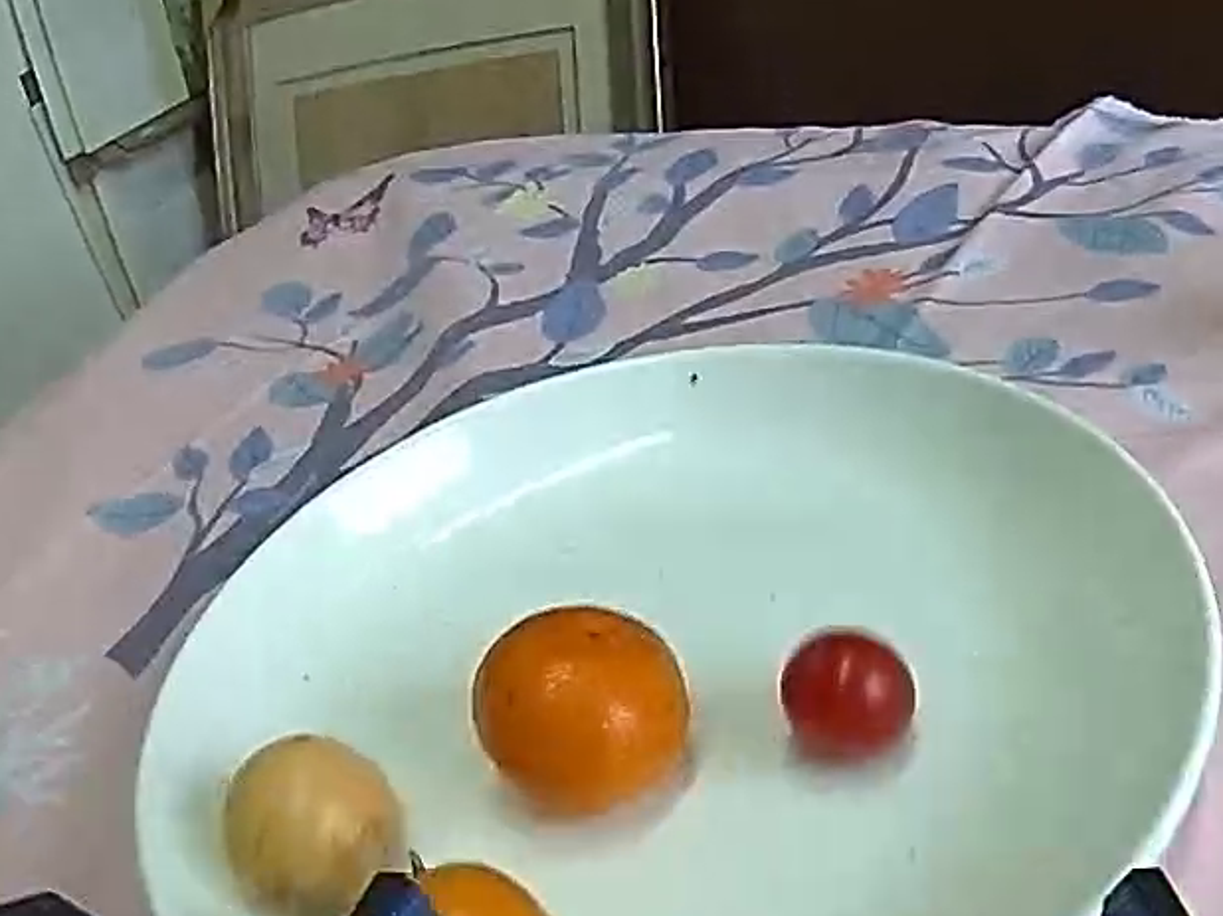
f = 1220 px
Input: width of the small red tomato at column 840, row 693? Give it in mm.
Output: 30
Input: Roughly how far is the tan round fruit at column 311, row 818 from the small red tomato at column 840, row 693 in the actual scene? Give it in mm.
Output: 118
